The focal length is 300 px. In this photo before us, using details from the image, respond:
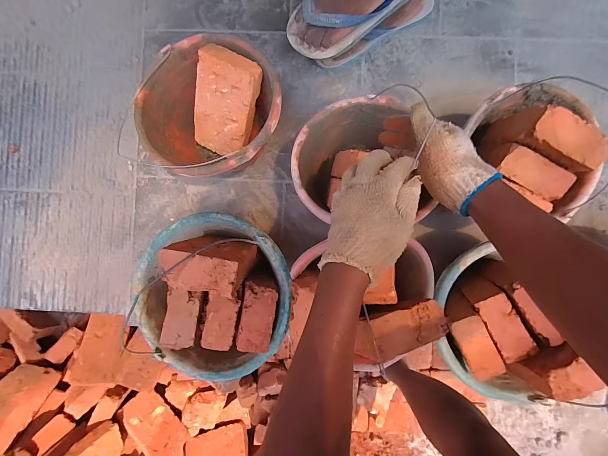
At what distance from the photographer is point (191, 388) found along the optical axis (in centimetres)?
90.7

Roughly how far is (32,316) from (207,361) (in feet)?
2.705

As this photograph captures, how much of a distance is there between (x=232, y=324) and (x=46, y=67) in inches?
31.43

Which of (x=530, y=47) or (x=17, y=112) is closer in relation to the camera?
(x=530, y=47)

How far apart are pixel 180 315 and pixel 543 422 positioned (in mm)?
1263

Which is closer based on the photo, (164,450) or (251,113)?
(251,113)

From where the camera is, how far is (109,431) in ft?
2.397

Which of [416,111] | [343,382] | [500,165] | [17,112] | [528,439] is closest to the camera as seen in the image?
[343,382]

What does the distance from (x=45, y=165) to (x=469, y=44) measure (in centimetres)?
102.7

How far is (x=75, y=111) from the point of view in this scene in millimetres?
734

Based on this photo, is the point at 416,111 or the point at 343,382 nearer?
the point at 343,382

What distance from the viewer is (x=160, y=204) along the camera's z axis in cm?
66.1

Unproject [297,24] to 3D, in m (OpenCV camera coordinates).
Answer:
(-0.011, -0.375, 0.553)

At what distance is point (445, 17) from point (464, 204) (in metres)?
0.531

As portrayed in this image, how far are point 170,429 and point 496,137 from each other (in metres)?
1.052

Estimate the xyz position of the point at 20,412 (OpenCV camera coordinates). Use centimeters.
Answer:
(-72.0, 47.0, 76.3)

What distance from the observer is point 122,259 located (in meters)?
0.753

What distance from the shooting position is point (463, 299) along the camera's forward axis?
1.690 ft

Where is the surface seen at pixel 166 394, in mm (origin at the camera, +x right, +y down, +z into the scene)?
(-400, 487, 874)

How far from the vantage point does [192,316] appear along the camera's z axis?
0.439m

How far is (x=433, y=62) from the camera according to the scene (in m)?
0.655

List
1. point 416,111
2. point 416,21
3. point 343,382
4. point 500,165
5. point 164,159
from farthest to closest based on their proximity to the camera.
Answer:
point 416,21
point 164,159
point 500,165
point 416,111
point 343,382

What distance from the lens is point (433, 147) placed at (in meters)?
0.370
